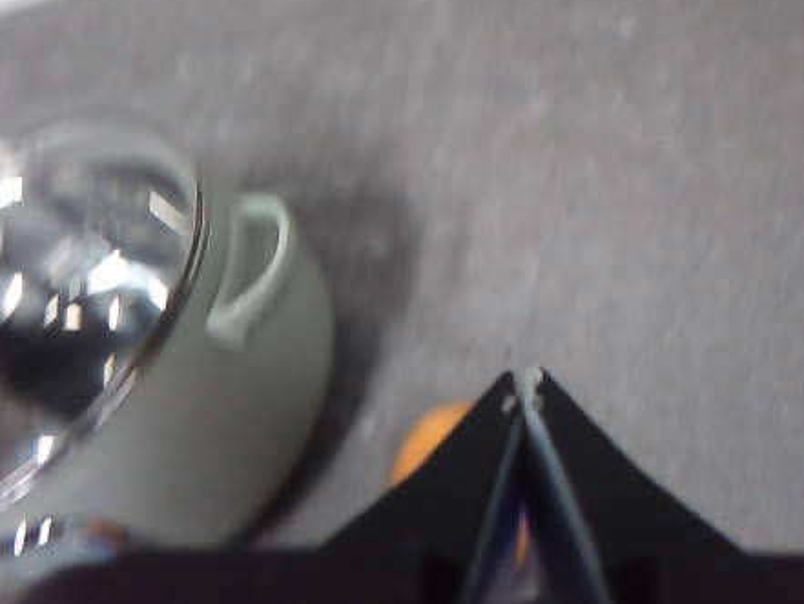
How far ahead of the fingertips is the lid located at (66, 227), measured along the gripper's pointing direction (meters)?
Approximately 0.315 m.
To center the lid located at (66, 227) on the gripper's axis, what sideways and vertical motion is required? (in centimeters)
The gripper should go 25.4 cm to the left and 9.1 cm down.
